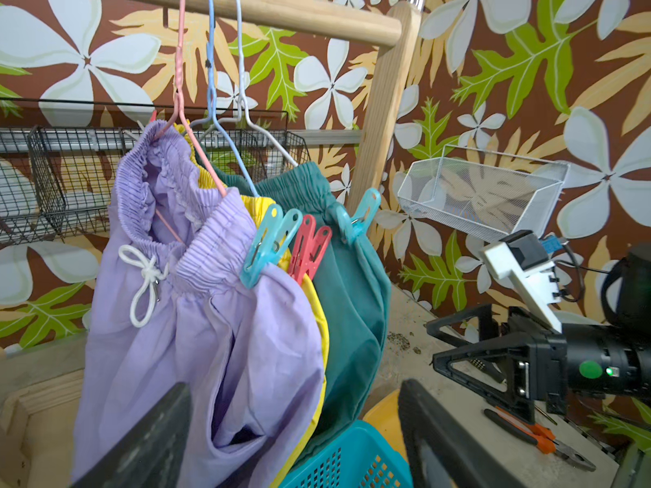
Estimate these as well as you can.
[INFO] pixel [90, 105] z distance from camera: 42 cm.
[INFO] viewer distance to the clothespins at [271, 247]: 17 cm.
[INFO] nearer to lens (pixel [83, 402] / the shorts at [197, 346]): The shorts at [197, 346].
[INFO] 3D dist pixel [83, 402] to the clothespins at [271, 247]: 36 cm.
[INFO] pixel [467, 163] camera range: 71 cm.
